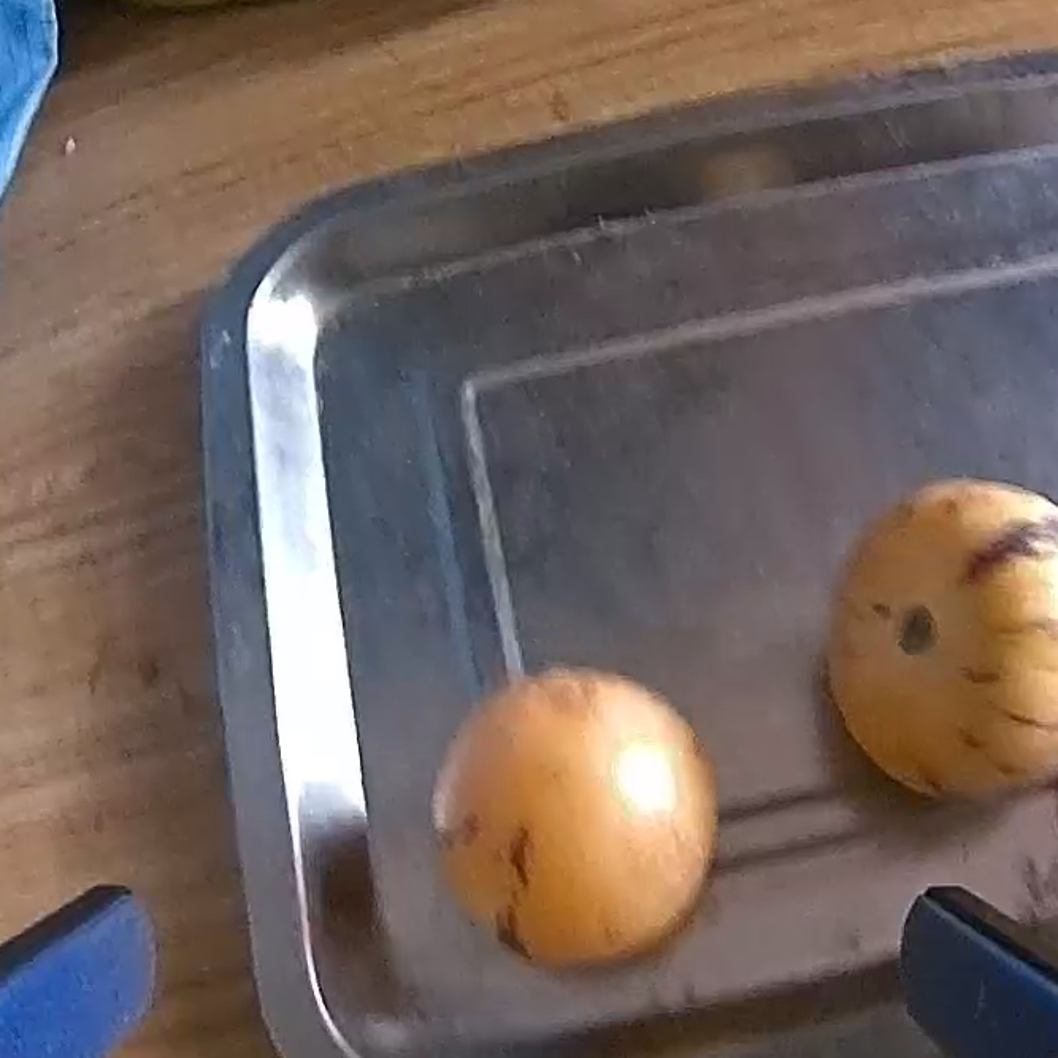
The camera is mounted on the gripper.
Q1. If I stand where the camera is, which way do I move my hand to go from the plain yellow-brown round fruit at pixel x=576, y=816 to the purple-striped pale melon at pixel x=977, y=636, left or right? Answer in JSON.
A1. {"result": "right"}

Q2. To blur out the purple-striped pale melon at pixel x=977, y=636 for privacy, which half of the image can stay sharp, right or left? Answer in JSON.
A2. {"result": "left"}

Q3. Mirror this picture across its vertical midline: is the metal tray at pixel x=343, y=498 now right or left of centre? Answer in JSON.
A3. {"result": "right"}

